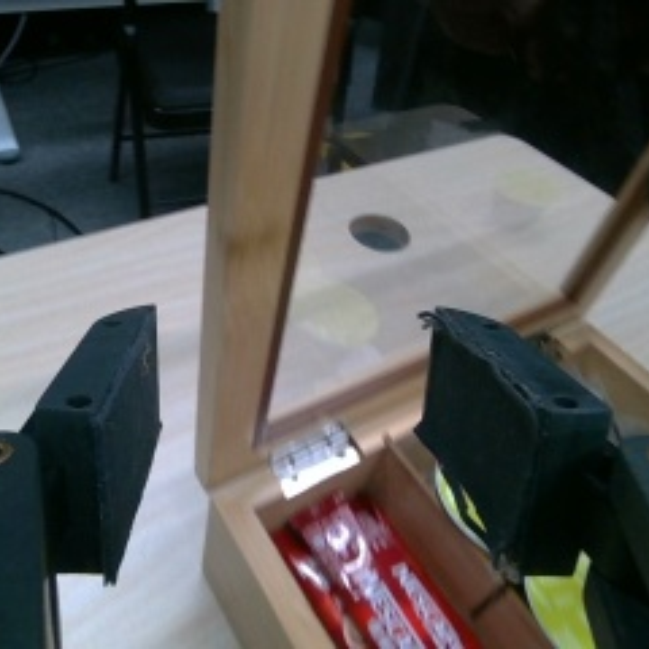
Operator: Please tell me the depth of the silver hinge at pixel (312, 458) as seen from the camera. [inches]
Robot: About 9.5 in.
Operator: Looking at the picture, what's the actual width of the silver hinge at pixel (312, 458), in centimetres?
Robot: About 1.7 cm.
